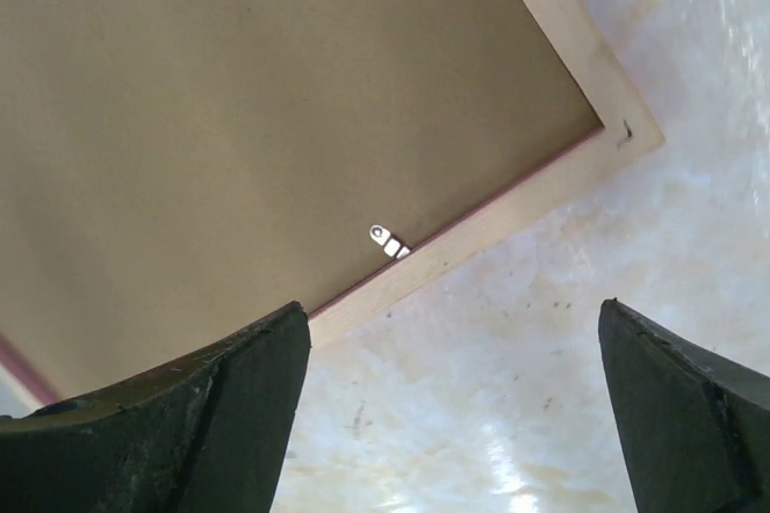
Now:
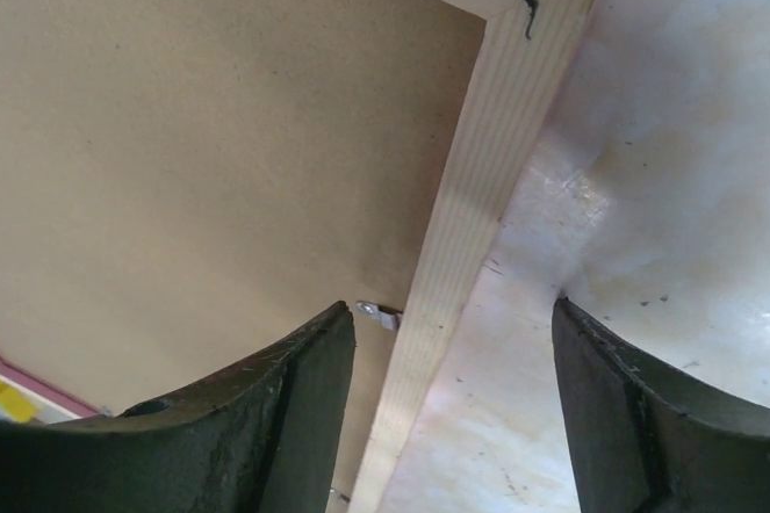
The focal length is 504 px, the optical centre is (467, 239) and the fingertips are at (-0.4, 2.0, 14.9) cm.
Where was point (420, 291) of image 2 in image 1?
[441, 243]
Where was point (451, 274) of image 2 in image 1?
[464, 243]
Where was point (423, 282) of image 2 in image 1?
[446, 239]
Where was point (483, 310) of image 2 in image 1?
[453, 271]
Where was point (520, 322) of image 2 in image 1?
[471, 288]
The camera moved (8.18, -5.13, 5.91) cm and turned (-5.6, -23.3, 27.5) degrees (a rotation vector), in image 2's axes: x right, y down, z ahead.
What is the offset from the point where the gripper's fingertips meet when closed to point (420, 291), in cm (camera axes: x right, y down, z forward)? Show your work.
In image 1: (441, 243)
Lens distortion: small
Corrected for the turn = (441, 243) rotated by (5.6, 23.3, -27.5) degrees = (639, 155)
Shift in x = 639 - 420 = 219 px
Pixels from centre = 639 - 467 = 172 px
Depth = (focal length * move right - pixels from centre * move ahead) / shift = (504 * 8.18 - 172 * 5.91) / 219 = (4122.72 - 1016.52) / 219 = 3106.2 / 219 = 14.2 cm
Right of the camera = (x - centre x) * depth / focal length = (420 - 467) * 14.2 / 504 = -1.3 cm
Down from the camera = (y - centre y) * depth / focal length = (291 - 239) * 14.2 / 504 = 1.5 cm
From the fingertips = (right, down, depth) - fingertips = (-1.3, 1.5, 14.2) - (-0.4, 2.0, 14.9) = (-0.9, -0.5, -0.7) cm
Is that point where the fingertips would close? yes
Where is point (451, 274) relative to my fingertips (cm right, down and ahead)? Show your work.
In image 1: (464, 243)
Lens distortion: small
Corrected for the turn = (464, 243) rotated by (5.6, 23.3, -27.5) degrees = (662, 142)
Shift in x = 662 - 451 = 211 px
Pixels from centre = 662 - 467 = 195 px
Depth = (focal length * move right - pixels from centre * move ahead) / shift = (504 * 8.18 - 195 * 5.91) / 211 = (4122.72 - 1152.45) / 211 = 2970.27 / 211 = 14.1 cm
Right of the camera = (x - centre x) * depth / focal length = (451 - 467) * 14.1 / 504 = -0.4 cm
Down from the camera = (y - centre y) * depth / focal length = (274 - 239) * 14.1 / 504 = 1.0 cm
From the fingertips = (right, down, depth) - fingertips = (-0.4, 1.0, 14.1) - (-0.4, 2.0, 14.9) = (0.0, -1.0, -0.8) cm
Is that point where the fingertips would close? maybe
